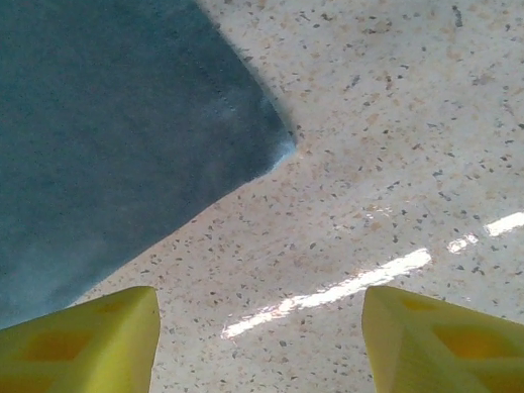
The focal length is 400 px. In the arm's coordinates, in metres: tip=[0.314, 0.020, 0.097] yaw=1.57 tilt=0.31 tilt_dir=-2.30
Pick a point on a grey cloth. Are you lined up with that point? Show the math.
Grey cloth: at (96, 113)
Spot straight below the gripper: (304, 188)
Gap right in the image ≈ -0.100 m
Gap up in the image ≈ 0.031 m
Image right, in the arm's axes = (cos(yaw), sin(yaw)) = (cos(1.57), sin(1.57)) = (0.001, 1.000)
Image up, in the arm's axes = (-sin(yaw), cos(yaw)) = (-1.000, 0.001)
Move = gap right * image right + gap up * image up = -0.100 * (0.001, 1.000) + 0.031 * (-1.000, 0.001) = (-0.031, -0.100) m
Target = tip + move = (0.314, 0.020) + (-0.031, -0.100) = (0.283, -0.080) m
Distance to move = sqrt((-0.031)^2 + (-0.100)^2) = 0.105 m
Lined up (within 0.02 m)? 0.105 >= 0.02, so no
